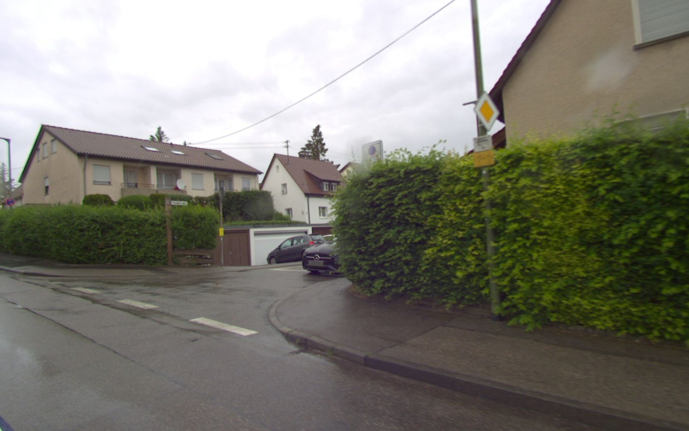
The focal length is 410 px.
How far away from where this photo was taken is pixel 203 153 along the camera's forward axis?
1599 inches

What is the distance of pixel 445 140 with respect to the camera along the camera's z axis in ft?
21.2

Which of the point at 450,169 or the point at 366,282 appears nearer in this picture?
the point at 450,169

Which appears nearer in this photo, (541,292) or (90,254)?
(541,292)

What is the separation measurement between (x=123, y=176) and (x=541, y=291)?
30.3m

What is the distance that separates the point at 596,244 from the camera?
5030 mm

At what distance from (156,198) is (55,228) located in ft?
31.5

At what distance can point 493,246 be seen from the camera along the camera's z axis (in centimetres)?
585

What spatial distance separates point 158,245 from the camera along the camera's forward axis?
1577 cm

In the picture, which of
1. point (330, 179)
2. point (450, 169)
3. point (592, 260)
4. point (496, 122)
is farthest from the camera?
point (330, 179)

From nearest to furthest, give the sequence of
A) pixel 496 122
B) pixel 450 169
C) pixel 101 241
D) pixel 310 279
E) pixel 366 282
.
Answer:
pixel 496 122 → pixel 450 169 → pixel 366 282 → pixel 310 279 → pixel 101 241

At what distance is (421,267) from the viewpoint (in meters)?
6.71

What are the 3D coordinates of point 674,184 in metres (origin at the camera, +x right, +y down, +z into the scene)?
(3.45, -0.31, 4.51)

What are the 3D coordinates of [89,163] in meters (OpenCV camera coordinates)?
(-17.17, -3.41, 27.09)

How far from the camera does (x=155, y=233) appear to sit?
51.8 feet

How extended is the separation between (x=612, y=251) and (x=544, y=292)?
2.94ft

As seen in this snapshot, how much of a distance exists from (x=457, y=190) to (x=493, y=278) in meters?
1.35

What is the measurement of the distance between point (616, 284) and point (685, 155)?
59.5 inches

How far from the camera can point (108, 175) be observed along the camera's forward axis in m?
28.0

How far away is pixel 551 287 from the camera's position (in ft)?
17.5

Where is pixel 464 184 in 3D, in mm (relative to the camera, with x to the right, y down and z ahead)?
(1759, -436, 6185)

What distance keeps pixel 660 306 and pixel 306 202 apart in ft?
131

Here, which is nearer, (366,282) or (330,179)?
(366,282)
